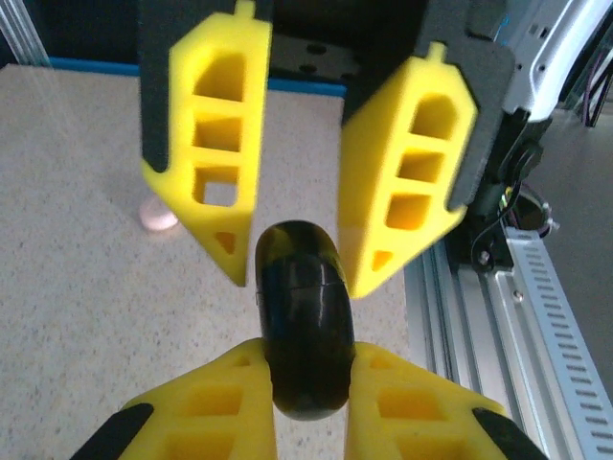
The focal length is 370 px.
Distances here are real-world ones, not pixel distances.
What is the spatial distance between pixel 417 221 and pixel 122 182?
1.540 feet

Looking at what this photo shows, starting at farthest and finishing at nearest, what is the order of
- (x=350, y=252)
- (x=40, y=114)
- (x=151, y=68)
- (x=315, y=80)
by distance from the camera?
(x=315, y=80)
(x=40, y=114)
(x=350, y=252)
(x=151, y=68)

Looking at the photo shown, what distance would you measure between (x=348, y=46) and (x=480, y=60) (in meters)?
0.048

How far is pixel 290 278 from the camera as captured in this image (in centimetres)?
7.6

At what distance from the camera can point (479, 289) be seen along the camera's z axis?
0.390m

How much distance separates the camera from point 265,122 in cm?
58.8

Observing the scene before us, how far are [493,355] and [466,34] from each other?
1.099 ft

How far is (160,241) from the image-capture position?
0.416 metres

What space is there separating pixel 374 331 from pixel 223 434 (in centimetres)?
31.3

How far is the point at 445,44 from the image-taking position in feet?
0.267

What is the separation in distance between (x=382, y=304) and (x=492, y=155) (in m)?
0.183

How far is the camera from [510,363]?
1.105ft

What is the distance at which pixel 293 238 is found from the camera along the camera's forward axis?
84mm

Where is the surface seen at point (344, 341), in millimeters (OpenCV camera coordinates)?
(8, 23, 76)

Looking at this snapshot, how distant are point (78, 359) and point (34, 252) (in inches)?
5.87

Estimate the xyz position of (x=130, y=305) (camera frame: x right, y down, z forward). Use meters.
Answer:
(-0.171, 0.074, 0.361)

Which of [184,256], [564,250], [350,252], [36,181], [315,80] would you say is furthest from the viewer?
[315,80]

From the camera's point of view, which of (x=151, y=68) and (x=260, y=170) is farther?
(x=260, y=170)

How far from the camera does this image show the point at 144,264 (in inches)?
15.52

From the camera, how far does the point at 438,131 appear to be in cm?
9.2

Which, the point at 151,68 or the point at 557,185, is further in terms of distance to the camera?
the point at 557,185

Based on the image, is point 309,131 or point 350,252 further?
point 309,131

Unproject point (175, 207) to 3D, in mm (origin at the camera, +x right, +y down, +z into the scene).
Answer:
(-30, -5, 85)
